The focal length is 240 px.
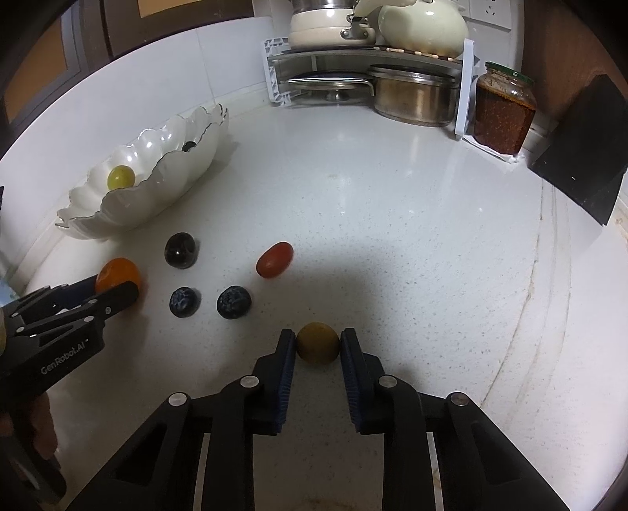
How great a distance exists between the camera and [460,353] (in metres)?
0.117

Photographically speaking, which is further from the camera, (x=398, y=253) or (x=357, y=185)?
(x=357, y=185)

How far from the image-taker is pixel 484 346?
4.61 inches

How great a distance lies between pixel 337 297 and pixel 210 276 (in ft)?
0.312

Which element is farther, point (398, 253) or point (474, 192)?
point (474, 192)

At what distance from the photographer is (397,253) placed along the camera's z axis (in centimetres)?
16.6

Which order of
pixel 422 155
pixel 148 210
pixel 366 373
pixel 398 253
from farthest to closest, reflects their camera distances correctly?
pixel 422 155 > pixel 148 210 > pixel 398 253 > pixel 366 373

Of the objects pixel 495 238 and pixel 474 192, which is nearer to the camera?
pixel 495 238

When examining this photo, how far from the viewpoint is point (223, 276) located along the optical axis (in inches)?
6.63

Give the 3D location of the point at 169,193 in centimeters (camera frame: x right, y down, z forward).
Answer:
(-15.2, -7.9, 20.6)

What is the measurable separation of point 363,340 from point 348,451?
6.2 cm

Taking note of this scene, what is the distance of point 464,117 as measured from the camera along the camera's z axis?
0.244 m

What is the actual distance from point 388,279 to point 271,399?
10.9 centimetres

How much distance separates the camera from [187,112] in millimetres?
365

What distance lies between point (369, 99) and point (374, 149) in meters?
0.300

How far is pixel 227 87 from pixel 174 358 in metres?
0.533

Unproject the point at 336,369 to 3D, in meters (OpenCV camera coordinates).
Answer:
(0.010, 0.053, 0.122)

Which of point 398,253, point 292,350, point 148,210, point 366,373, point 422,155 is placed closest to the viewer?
point 366,373

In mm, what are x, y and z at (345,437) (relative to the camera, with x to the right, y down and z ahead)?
(14, 83, 99)

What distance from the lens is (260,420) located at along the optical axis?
0.216 feet

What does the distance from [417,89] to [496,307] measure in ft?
1.102

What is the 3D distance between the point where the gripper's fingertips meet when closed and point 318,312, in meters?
0.019

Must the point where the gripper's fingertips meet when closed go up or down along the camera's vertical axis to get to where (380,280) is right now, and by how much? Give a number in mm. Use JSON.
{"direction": "up", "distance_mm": 30}

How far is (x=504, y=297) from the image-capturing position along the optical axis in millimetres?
134

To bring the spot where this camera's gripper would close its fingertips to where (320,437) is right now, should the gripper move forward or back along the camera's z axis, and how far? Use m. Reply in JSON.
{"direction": "back", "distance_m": 0.029}

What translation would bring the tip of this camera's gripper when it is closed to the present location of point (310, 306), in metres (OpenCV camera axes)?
(-0.005, -0.014, 0.018)

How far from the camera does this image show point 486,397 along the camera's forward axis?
0.322 feet
